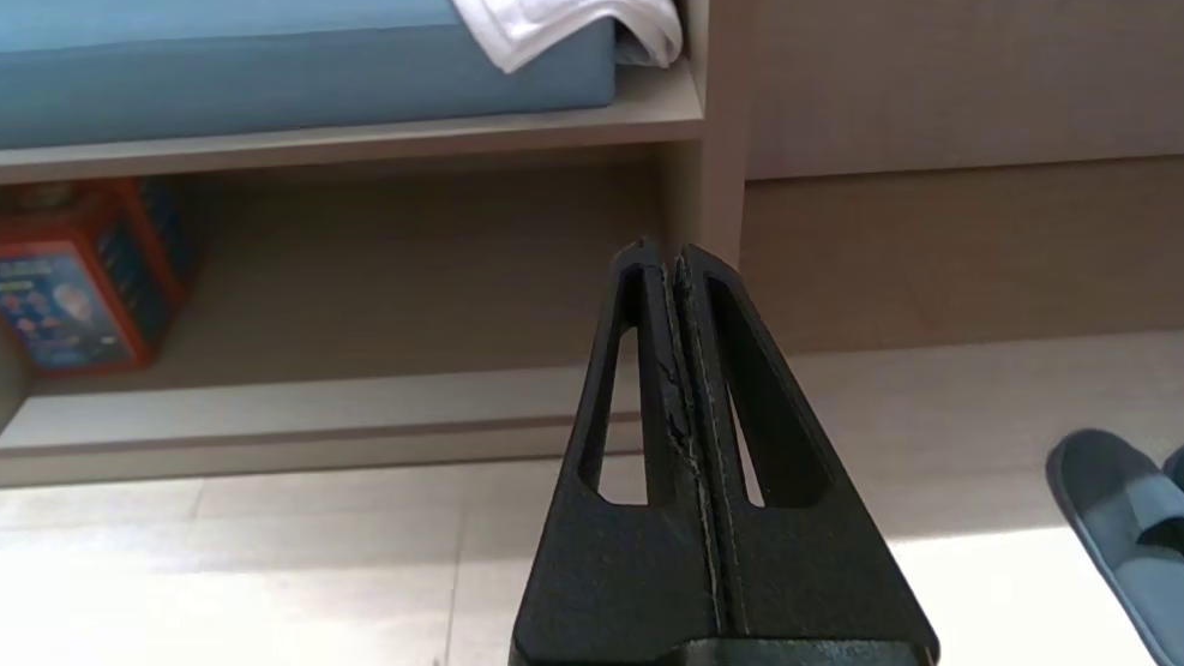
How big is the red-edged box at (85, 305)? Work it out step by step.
Physical size ≈ 21.8 cm
Edges: (18, 201), (127, 369)
Size in pixels = √((127 − 18)² + (369 − 201)²) = 200 px
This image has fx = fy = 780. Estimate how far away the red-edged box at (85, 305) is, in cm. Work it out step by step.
Distance from the camera = focal length × physical size / size in pixels = 780 × 21.8 / 200 = 85.0 cm
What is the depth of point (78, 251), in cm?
81.4
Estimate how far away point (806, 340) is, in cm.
100.9
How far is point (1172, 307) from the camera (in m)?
1.019
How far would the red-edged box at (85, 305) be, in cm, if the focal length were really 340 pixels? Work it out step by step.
Distance from the camera = focal length × physical size / size in pixels = 340 × 21.8 / 200 = 37.1 cm
